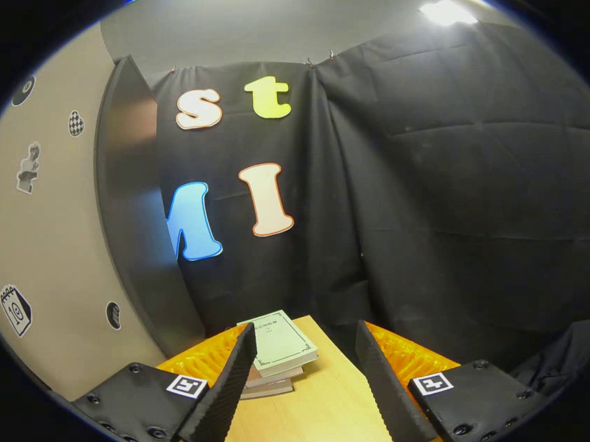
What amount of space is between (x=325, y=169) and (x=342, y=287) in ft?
1.790

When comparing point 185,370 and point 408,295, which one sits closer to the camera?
point 185,370

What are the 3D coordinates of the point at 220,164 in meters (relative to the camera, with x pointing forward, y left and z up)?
(0.804, 0.287, 0.248)

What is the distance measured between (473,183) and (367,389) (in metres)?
0.696

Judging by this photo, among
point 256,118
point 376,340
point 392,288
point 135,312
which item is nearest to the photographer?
point 376,340

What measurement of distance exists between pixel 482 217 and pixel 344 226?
1.681ft

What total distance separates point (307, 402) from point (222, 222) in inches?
28.63

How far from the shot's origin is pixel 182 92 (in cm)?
71.4

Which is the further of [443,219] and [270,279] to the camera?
[270,279]

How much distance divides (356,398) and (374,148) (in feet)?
2.910

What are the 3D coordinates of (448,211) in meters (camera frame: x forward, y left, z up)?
(0.550, -0.450, 0.039)

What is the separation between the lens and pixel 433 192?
1.917 feet

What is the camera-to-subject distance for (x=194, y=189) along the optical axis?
29.70 inches

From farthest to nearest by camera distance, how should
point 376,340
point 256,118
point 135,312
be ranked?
point 256,118
point 135,312
point 376,340

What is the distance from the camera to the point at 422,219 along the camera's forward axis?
62.1cm

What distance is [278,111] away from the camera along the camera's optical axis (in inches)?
35.49

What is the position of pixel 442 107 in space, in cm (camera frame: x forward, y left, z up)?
(50.2, -45.1, 41.3)

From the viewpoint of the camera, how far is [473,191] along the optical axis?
481mm

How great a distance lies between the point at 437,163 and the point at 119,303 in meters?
0.837

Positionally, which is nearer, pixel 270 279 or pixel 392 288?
pixel 392 288

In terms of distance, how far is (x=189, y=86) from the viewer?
2.388 ft

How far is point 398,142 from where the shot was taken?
2.149ft

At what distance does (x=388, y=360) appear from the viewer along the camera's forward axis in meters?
0.083
